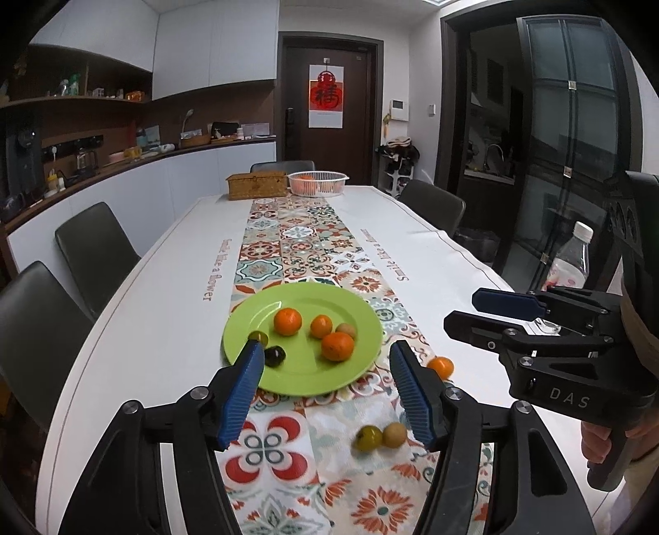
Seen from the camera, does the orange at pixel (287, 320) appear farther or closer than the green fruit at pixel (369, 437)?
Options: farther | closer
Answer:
farther
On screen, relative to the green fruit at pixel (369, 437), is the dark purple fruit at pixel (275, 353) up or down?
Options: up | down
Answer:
up
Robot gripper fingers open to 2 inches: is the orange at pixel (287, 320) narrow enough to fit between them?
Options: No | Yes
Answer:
Yes
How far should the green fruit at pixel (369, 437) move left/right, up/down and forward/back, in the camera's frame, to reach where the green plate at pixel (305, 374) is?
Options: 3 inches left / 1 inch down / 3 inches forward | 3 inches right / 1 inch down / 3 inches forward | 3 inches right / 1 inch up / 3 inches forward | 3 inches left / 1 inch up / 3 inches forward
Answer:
3 inches left / 1 inch up / 3 inches forward
